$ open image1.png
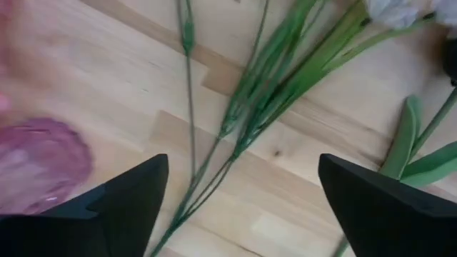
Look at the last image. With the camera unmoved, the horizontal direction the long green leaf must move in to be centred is left.
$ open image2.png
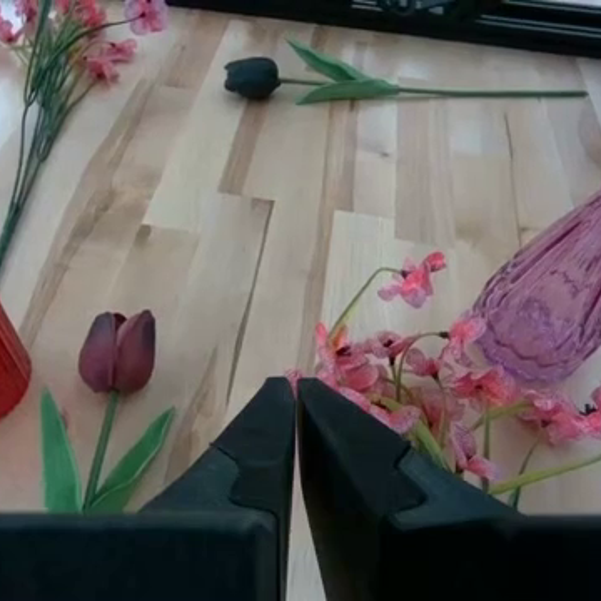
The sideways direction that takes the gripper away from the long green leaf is right.
